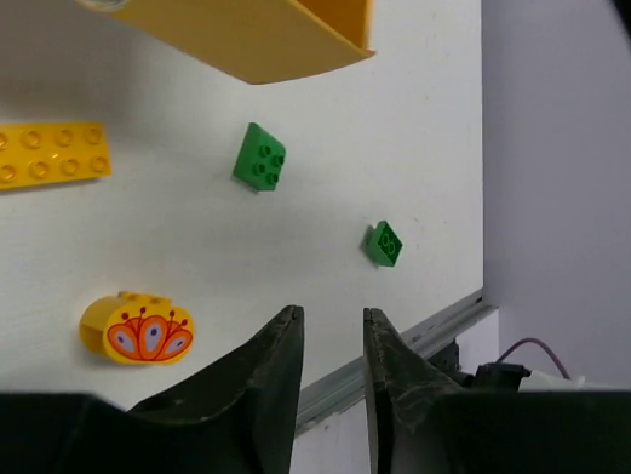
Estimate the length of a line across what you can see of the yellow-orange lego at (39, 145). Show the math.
Physical span ~ 3.2 cm
Edges: (38, 123), (43, 185)
Apparent span = sqrt((43 - 38)**2 + (185 - 123)**2) = 62 px
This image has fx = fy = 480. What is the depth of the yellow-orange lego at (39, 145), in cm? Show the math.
Depth = focal length * physical span / apparent span = 480 * 3.2 / 62 = 24.8 cm
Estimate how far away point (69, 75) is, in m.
0.278
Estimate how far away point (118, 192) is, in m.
0.307
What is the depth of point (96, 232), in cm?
29.8
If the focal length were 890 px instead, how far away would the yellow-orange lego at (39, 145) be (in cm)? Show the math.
Depth = focal length * physical span / apparent span = 890 * 3.2 / 62 = 45.9 cm
